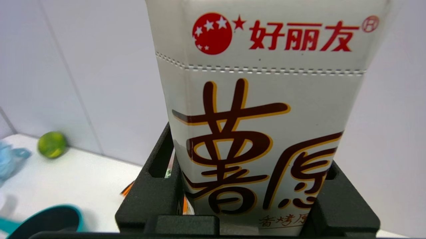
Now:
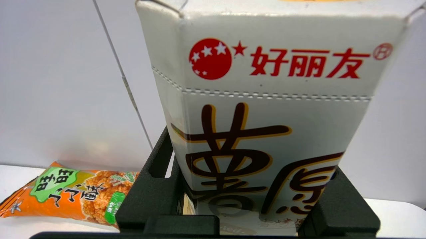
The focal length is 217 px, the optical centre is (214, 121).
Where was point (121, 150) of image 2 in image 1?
hidden
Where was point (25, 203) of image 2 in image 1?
hidden
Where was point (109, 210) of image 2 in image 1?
hidden
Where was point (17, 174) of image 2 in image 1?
[124, 170]
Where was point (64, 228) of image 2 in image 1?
hidden
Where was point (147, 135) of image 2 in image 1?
hidden
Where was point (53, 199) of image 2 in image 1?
hidden
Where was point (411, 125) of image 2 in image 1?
out of view
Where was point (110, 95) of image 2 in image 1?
hidden
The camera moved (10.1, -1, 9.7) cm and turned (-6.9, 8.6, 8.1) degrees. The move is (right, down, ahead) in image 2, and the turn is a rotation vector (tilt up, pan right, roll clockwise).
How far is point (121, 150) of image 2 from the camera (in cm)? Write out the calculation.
Match in image 1: hidden, so can't triangulate
Depth ≈ 35.8 cm
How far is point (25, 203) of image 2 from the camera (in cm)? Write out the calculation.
Match in image 1: hidden, so can't triangulate
Depth ≈ 32.8 cm
